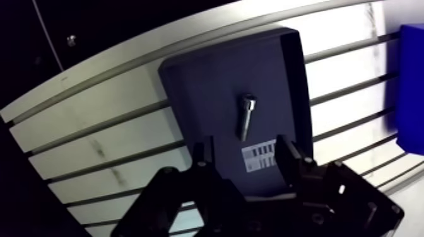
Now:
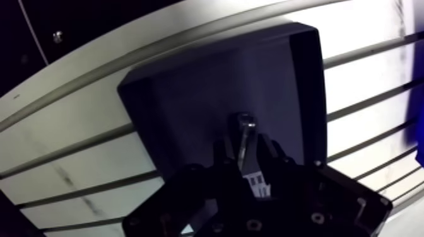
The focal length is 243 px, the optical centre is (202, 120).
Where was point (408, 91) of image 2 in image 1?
[383, 83]
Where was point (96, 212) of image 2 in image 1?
[121, 183]
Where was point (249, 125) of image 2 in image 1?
[251, 101]
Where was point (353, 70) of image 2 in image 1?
[332, 64]
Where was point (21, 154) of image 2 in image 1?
[59, 130]
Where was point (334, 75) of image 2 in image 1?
[317, 67]
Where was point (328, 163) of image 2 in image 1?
[316, 141]
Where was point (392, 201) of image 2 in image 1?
[380, 185]
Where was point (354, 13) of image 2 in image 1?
[331, 20]
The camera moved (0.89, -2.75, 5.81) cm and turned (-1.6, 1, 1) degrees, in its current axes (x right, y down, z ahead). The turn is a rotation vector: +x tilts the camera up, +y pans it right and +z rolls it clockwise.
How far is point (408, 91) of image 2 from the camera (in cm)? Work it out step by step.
Match in image 1: (383, 83)
Lens distortion: too large to triangulate
Estimated depth: about 18.1 cm
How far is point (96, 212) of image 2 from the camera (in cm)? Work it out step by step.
Match in image 1: (121, 183)
Lens distortion: too large to triangulate
Estimated depth: about 23.5 cm
